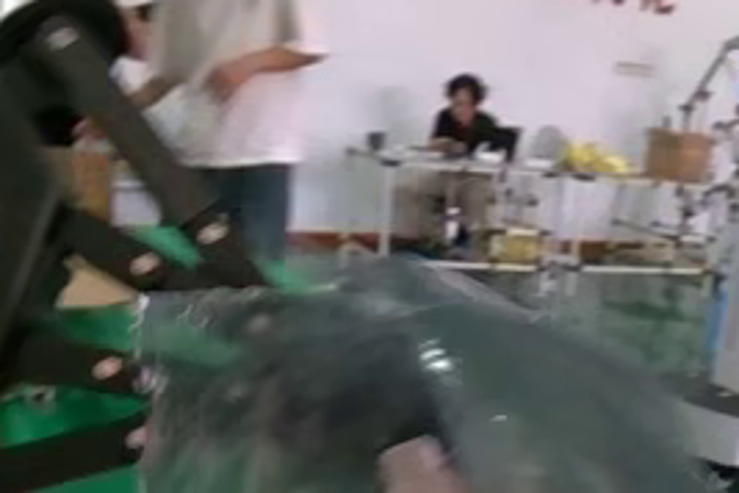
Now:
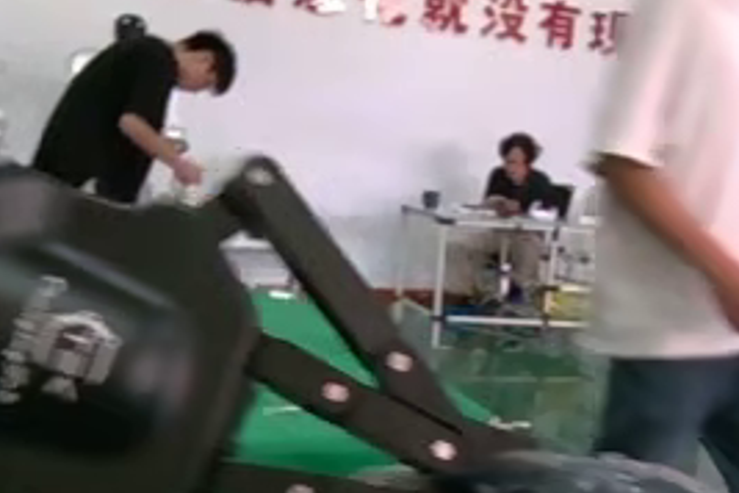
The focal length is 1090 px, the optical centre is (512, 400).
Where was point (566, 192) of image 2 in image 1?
[513, 134]
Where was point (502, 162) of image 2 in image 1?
[448, 103]
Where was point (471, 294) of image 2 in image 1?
[418, 238]
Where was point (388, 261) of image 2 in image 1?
[333, 205]
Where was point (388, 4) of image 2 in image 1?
out of view
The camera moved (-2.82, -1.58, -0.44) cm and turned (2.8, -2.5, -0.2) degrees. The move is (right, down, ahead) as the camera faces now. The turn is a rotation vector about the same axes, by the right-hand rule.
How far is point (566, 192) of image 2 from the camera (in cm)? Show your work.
Same point in image 1: (513, 134)
Lens distortion: small
Corrected for the turn = (513, 134) rotated by (-2.8, 2.5, 0.2) degrees = (561, 190)
Shift in x = 561 − 566 = -5 px, too small to triangulate
Estimated depth ≈ 580.6 cm
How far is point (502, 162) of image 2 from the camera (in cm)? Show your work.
Same point in image 1: (448, 103)
Lens distortion: small
Corrected for the turn = (448, 103) rotated by (-2.8, 2.5, 0.2) degrees = (497, 160)
Shift in x = 497 − 502 = -5 px, too small to triangulate
Estimated depth ≈ 586.9 cm
